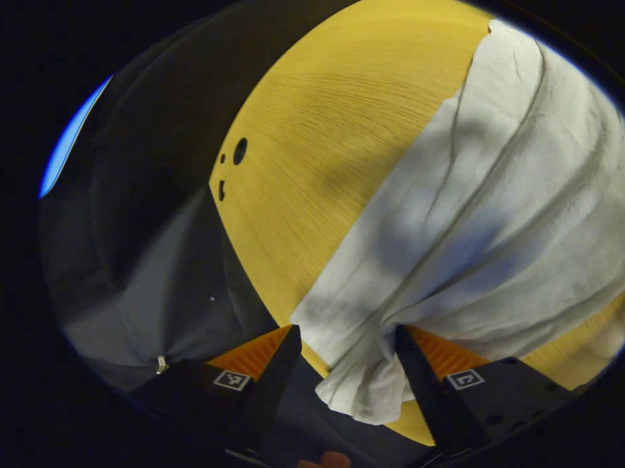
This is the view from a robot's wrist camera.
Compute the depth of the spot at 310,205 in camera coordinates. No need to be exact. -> Somewhere near 17 centimetres.
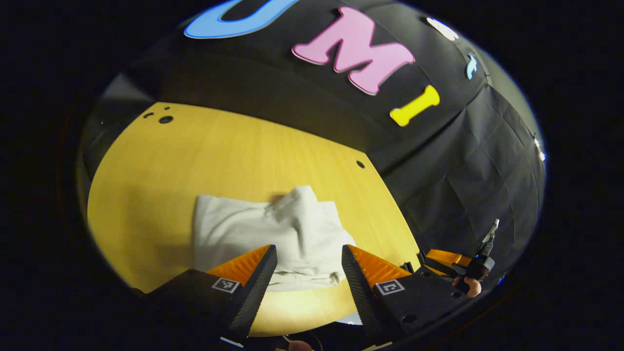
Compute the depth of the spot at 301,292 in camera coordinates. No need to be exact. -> Somewhere near 21 centimetres.
